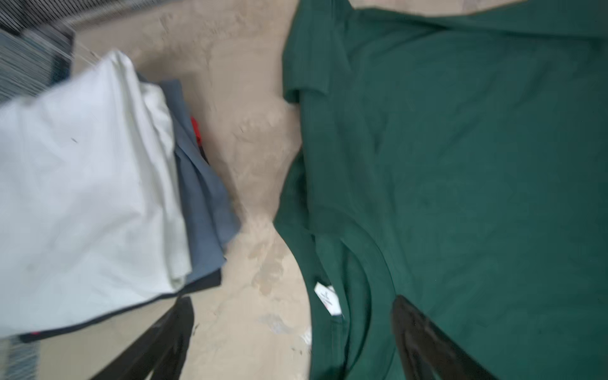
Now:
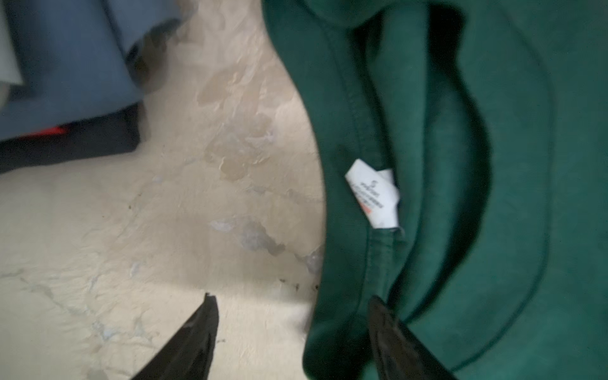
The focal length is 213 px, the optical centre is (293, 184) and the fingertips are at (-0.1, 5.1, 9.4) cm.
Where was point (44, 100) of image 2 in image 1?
[193, 272]
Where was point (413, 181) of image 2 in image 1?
[340, 292]
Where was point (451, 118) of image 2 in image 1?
[353, 261]
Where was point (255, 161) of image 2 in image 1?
[275, 284]
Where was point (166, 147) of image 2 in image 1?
[233, 280]
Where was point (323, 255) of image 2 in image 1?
[311, 332]
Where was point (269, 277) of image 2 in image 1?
[286, 347]
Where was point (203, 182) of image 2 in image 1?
[251, 297]
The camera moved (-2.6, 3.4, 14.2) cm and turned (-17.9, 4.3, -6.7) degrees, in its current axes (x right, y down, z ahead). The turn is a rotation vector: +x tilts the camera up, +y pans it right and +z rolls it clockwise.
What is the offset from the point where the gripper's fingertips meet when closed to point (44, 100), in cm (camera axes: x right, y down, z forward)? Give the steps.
Same point in image 1: (193, 272)
Lens distortion: small
Corrected for the turn = (193, 272) rotated by (17.9, -4.3, 6.7) degrees = (175, 190)
Disparity in x = 175 − 44 = 131 px
Pixels from centre = 175 − 293 = -118 px
Depth = (focal length × move right − pixels from centre × move ahead) ÷ disparity = (213 × (-2.6) − (-118) × 14.2) ÷ 131 = (-553.8 − (-1675.6)) ÷ 131 = 1121.8 ÷ 131 = 8.6 cm
Right of the camera ≈ -10.1 cm
Down from the camera ≈ -3.2 cm
From the fingertips = (right, down, depth) − fingertips = (-10.1, -3.2, 8.6) − (-0.1, 5.1, 9.4) = (-10.0, -8.3, -0.8) cm
Would the fingertips close on that exact spot? no
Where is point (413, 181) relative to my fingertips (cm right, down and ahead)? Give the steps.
Same point in image 1: (340, 292)
Lens distortion: small
Corrected for the turn = (340, 292) rotated by (17.9, -4.3, 6.7) degrees = (312, 220)
Disparity in x = 312 − 413 = -101 px
Pixels from centre = 312 − 293 = 19 px
Depth = (focal length × move right − pixels from centre × move ahead) ÷ disparity = (213 × (-2.6) − 19 × 14.2) ÷ (-101) = (-553.8 − 269.8) ÷ (-101) = -823.6 ÷ (-101) = 8.2 cm
Right of the camera = (x − centre x) × depth ÷ focal length = (413 − 293) × 8.2 ÷ 213 = 4.6 cm
Down from the camera = (y − centre y) × depth ÷ focal length = (181 − 184) × 8.2 ÷ 213 = -0.1 cm
From the fingertips = (right, down, depth) − fingertips = (4.6, -0.1, 8.2) − (-0.1, 5.1, 9.4) = (4.7, -5.2, -1.2) cm
Would the fingertips close on that exact spot? no
